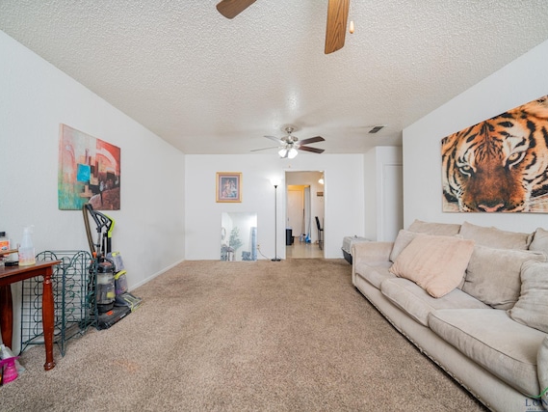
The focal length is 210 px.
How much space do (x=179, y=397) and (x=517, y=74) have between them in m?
3.50

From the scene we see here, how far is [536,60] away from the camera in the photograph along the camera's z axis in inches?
62.6

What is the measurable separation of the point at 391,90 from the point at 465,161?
111cm

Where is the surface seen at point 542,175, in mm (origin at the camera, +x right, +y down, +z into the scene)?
(2078, -238, 1544)

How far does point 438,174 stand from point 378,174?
1.68 metres

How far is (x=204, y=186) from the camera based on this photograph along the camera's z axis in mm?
5006

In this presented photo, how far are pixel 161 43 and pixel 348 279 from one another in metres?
3.66

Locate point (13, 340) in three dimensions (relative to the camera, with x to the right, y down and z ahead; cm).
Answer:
(-198, 102, 168)

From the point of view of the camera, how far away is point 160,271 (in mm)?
3814

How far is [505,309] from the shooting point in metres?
1.37

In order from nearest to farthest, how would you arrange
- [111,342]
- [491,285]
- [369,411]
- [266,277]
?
[369,411] < [491,285] < [111,342] < [266,277]

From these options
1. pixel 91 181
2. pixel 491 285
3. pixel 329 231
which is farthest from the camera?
pixel 329 231

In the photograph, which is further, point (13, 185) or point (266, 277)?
point (266, 277)

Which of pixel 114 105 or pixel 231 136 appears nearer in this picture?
pixel 114 105

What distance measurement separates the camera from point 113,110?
2.72 m

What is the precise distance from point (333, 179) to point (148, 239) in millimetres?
3928

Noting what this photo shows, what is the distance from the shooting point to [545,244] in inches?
53.6

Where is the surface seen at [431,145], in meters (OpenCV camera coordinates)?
(2.12, -0.81, 2.74)

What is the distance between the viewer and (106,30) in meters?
1.56

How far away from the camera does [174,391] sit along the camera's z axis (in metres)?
1.31

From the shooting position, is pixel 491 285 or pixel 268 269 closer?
pixel 491 285

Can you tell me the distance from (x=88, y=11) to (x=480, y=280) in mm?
3338

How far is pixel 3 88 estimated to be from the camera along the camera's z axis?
5.34ft
